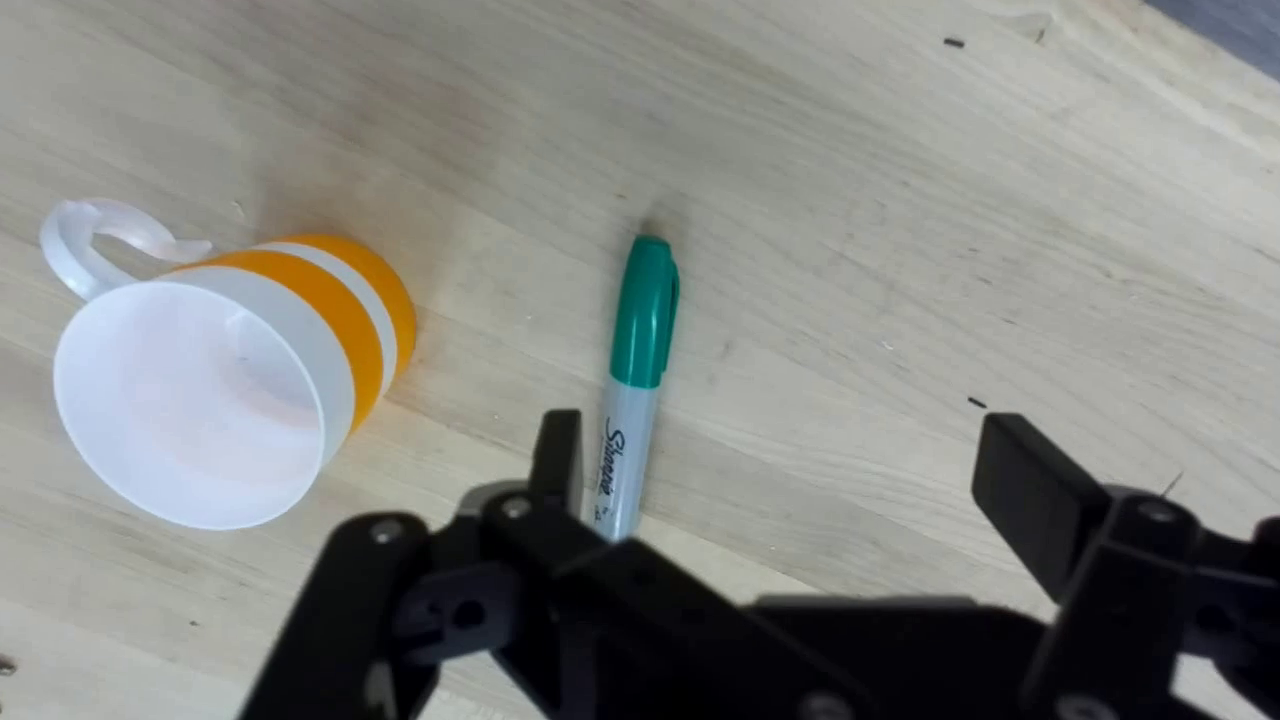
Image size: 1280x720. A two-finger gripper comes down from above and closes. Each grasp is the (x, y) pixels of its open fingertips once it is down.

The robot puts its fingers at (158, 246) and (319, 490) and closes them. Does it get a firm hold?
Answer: Yes

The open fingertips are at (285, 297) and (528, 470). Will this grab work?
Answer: No

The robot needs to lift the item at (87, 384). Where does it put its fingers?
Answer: [[143, 248], [346, 484]]

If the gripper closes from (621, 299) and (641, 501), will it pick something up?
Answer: No

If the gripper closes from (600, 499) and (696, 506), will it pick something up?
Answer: No

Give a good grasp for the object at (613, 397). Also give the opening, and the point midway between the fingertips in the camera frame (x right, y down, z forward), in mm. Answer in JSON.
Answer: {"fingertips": [[580, 370], [689, 389]], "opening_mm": 41, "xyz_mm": [-4, 6, 273]}

